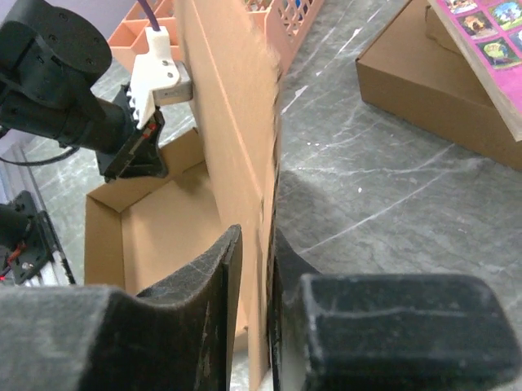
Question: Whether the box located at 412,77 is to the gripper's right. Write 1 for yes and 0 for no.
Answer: 1

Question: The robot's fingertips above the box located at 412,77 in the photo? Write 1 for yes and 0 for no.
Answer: 0.

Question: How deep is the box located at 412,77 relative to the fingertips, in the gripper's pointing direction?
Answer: 0.20 meters.

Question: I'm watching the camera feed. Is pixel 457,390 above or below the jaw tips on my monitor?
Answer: Below.

